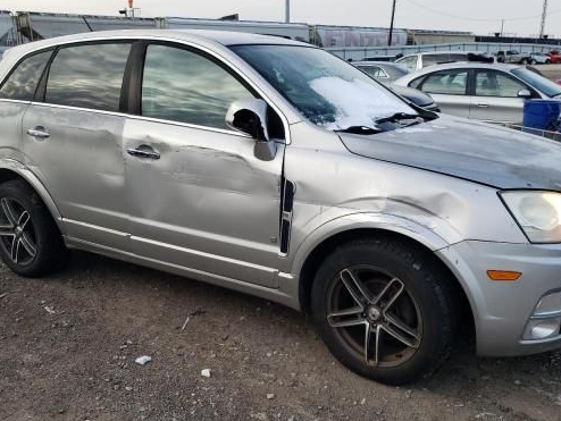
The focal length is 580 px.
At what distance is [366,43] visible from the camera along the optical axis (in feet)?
142

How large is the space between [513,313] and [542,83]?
25.2 feet

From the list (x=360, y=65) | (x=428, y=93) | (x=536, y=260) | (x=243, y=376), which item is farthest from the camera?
(x=360, y=65)

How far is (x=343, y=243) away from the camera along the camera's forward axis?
3.01m

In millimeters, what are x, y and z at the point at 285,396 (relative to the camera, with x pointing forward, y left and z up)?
(2963, -26, -961)

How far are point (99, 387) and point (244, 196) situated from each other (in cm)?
127

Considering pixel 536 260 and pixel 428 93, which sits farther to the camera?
pixel 428 93

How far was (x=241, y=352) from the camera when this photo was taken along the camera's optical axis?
339 cm

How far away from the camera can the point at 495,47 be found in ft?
160

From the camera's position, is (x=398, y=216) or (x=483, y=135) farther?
(x=483, y=135)

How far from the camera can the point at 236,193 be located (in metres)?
3.21

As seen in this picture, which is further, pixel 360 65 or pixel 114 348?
pixel 360 65

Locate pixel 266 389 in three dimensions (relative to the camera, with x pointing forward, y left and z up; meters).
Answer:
(3.02, 0.07, -0.94)

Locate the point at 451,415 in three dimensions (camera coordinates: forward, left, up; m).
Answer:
(2.79, -0.83, -1.00)

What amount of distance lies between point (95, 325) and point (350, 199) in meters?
1.95

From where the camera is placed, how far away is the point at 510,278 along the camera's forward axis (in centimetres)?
260

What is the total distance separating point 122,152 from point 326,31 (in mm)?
34155

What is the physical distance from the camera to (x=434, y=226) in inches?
106

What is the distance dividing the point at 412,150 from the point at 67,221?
2476 millimetres

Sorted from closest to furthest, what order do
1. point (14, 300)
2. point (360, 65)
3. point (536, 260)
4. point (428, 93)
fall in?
1. point (536, 260)
2. point (14, 300)
3. point (428, 93)
4. point (360, 65)

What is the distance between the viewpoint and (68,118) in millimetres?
3914

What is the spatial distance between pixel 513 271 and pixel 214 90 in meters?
1.92

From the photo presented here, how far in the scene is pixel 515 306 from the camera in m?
2.63
